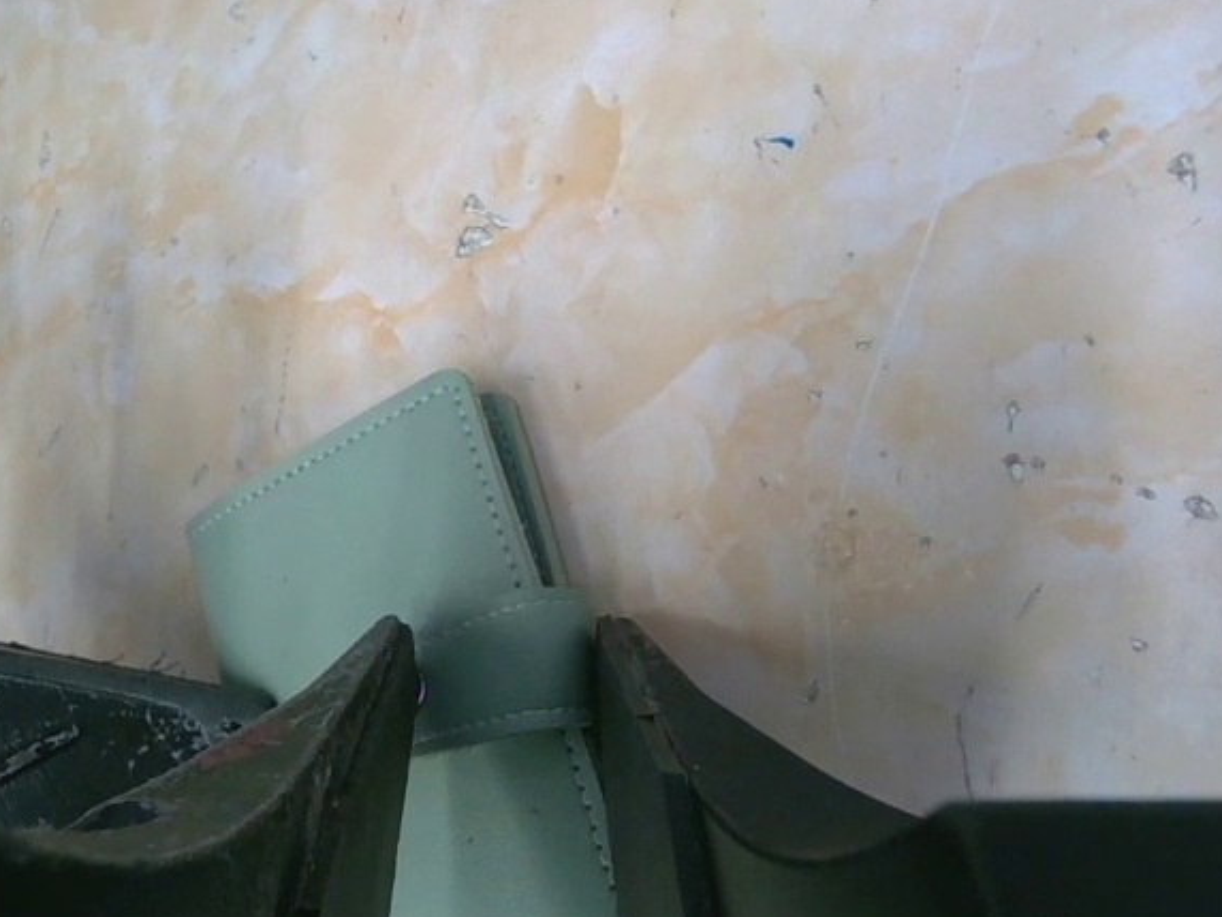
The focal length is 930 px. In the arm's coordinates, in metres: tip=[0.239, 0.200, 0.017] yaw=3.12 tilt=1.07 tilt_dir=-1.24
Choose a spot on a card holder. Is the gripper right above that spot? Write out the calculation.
Card holder: pixel (377, 524)
Going straight down, the gripper lands at: (510, 635)
Gap right in the image ≈ -0.027 m
Gap up in the image ≈ 0.018 m
Image right, in the arm's axes = (cos(yaw), sin(yaw)) = (cos(3.12), sin(3.12)) = (-1.000, 0.022)
Image up, in the arm's axes = (-sin(yaw), cos(yaw)) = (-0.022, -1.000)
Move = gap right * image right + gap up * image up = -0.027 * (-1.000, 0.022) + 0.018 * (-0.022, -1.000) = (0.027, -0.019) m
New position = tip + move = (0.239, 0.200) + (0.027, -0.019) = (0.266, 0.181) m
Length of the move = sqrt(0.027^2 + (-0.019)^2) = 0.033 m
Lined up (within 0.02 m)? 0.033 >= 0.02, so no
